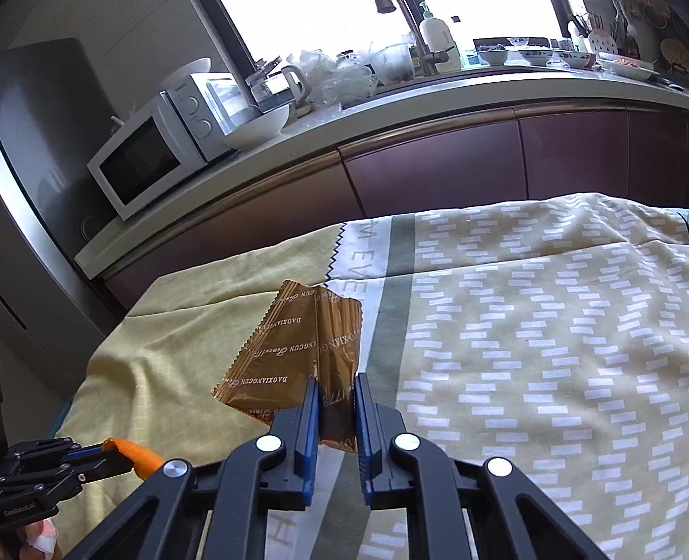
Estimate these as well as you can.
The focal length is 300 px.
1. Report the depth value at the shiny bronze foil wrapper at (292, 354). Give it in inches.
5.4 inches
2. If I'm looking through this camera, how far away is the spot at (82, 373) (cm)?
80.2 centimeters
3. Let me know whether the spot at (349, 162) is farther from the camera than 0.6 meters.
nope
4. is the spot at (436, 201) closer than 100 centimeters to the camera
yep
